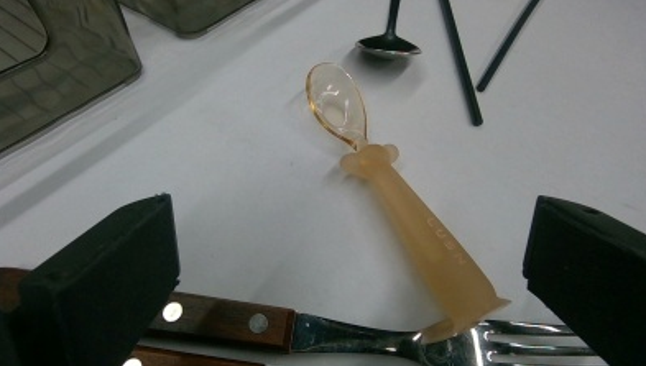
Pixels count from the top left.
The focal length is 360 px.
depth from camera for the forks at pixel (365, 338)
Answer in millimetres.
The camera is 113 millimetres from the forks at pixel (365, 338).
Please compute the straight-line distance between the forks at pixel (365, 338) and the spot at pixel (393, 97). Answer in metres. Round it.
Estimated: 0.12 metres.
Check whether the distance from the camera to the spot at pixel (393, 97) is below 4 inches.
no
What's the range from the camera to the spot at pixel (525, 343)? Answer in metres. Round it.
The spot at pixel (525, 343) sits about 0.12 metres away.
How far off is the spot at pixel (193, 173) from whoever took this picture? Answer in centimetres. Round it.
Roughly 15 centimetres from the viewpoint.
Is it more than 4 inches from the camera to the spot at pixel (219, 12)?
yes
